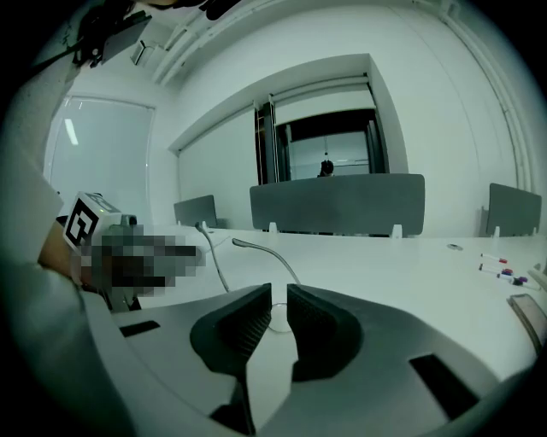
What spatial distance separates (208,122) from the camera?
1.033 meters

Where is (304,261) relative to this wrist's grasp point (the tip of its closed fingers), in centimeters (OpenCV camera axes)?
(9.3, 7.2, 25.6)

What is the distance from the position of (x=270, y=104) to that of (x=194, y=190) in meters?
1.195

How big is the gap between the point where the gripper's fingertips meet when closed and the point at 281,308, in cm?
13.6

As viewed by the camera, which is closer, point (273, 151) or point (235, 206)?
point (273, 151)

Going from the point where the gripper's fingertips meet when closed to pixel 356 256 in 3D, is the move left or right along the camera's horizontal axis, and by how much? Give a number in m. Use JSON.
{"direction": "right", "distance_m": 0.256}

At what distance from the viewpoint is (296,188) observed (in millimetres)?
594

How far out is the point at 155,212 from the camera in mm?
1268

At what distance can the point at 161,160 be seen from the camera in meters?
1.275

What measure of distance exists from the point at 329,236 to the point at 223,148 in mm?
1151

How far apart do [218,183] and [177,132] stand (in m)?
0.970

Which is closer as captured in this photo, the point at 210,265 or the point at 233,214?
the point at 210,265

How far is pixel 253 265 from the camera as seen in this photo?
0.361 m

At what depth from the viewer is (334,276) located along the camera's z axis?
272mm

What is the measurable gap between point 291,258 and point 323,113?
0.947 metres

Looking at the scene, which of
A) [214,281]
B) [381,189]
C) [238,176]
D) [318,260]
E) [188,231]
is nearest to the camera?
[214,281]

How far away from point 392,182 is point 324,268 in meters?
0.442

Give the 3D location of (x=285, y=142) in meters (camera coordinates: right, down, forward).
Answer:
(0.087, -0.686, 1.060)

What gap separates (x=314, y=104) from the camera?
0.714 meters

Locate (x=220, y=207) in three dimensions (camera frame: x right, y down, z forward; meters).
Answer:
(-0.534, -0.108, 1.186)

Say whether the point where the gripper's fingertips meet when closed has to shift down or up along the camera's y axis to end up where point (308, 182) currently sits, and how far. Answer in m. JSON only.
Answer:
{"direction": "up", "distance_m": 0.220}

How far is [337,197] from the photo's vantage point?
514 mm

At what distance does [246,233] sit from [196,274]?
0.445 m

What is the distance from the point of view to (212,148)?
1124 millimetres

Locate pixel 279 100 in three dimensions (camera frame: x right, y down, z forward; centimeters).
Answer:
(3.6, -94.3, 80.7)

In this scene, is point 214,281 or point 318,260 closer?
point 214,281

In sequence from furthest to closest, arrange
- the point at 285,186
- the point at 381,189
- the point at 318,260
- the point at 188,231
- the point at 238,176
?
1. the point at 238,176
2. the point at 188,231
3. the point at 285,186
4. the point at 381,189
5. the point at 318,260
